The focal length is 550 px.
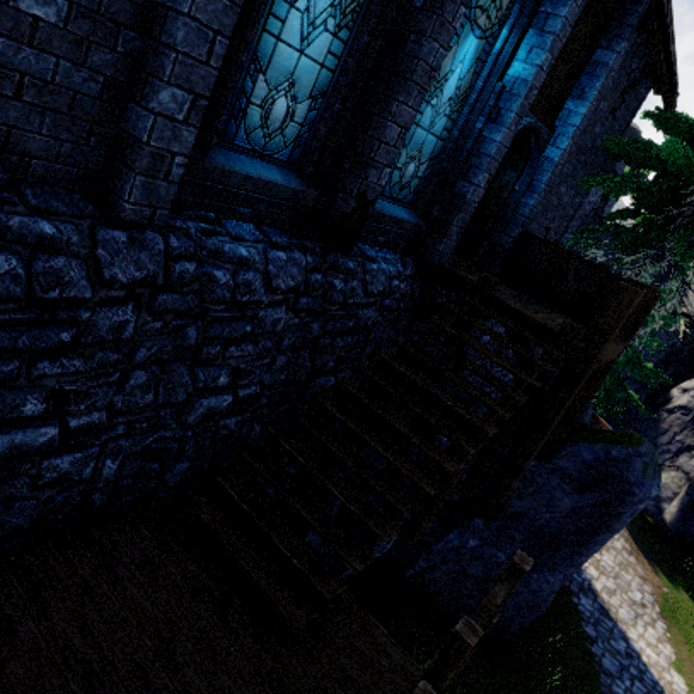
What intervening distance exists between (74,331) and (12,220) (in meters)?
0.95

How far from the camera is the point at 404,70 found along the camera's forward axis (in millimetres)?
6097

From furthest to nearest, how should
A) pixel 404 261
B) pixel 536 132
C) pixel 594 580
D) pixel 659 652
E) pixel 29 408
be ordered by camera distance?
pixel 594 580, pixel 659 652, pixel 536 132, pixel 404 261, pixel 29 408

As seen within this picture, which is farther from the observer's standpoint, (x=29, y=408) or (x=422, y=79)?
(x=422, y=79)

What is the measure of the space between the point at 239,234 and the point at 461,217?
4614mm

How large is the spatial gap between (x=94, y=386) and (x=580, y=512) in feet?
34.3

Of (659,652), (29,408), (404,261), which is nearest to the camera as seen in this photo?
(29,408)

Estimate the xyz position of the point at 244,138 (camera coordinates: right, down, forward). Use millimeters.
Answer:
(-1055, -2134, 5391)

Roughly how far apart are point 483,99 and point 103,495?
742cm

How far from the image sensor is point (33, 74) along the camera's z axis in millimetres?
3605

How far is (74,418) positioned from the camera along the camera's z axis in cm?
468

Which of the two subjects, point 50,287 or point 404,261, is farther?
point 404,261

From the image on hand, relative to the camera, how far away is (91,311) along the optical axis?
4290 mm

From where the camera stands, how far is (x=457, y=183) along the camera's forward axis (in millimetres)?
8958

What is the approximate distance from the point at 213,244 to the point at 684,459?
88.9 ft

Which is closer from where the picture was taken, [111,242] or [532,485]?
[111,242]

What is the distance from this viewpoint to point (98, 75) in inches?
155

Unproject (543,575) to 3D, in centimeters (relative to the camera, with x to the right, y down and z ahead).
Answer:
(431, 502, 1269)

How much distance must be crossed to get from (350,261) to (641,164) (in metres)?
9.64

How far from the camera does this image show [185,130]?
425cm

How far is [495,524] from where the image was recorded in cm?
1197

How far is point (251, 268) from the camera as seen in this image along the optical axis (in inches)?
226

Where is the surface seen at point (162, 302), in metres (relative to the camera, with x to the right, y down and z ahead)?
(-1.69, -0.42, 4.88)
